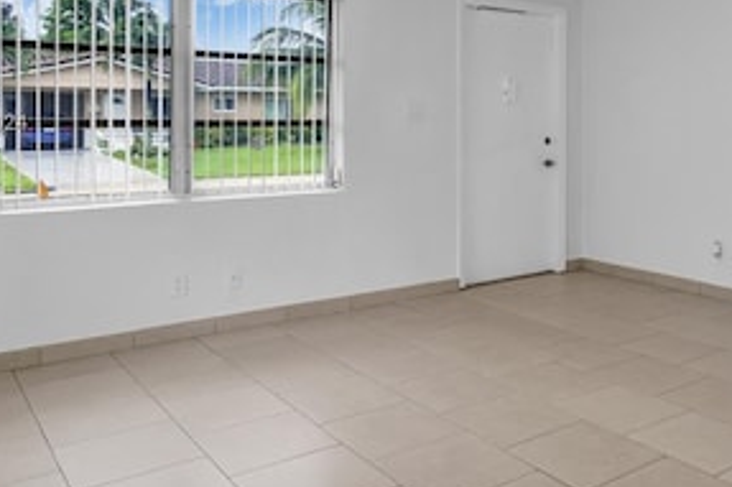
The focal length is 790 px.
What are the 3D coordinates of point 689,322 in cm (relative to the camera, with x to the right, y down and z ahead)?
(195, 49, 459)

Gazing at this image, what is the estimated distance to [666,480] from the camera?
2.68 m

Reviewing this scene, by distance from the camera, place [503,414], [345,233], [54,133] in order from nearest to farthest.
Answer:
[503,414]
[54,133]
[345,233]

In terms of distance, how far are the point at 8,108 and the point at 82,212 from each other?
61cm

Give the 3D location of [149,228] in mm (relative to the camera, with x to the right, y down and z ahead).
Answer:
(-1119, -110, 4542)

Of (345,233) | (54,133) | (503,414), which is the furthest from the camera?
(345,233)

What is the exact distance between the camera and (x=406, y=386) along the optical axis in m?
3.77

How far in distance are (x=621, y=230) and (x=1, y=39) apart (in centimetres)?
419

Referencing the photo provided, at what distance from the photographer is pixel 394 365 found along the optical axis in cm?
407

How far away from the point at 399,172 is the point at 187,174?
1.34 metres

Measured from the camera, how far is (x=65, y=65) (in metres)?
4.28

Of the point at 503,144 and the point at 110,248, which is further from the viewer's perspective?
the point at 503,144

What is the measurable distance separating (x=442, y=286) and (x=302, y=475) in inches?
109

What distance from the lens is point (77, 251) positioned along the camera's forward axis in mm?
4373

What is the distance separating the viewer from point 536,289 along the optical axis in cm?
562

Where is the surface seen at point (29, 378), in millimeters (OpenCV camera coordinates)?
(-1513, 590, 4170)

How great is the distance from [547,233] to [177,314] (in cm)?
286

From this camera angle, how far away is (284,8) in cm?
485

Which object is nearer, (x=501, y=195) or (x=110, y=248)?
(x=110, y=248)

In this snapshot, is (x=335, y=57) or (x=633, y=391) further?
(x=335, y=57)

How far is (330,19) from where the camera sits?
16.4 feet

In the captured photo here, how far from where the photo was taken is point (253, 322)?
4.89 meters

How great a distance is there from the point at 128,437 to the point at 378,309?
2.06 meters
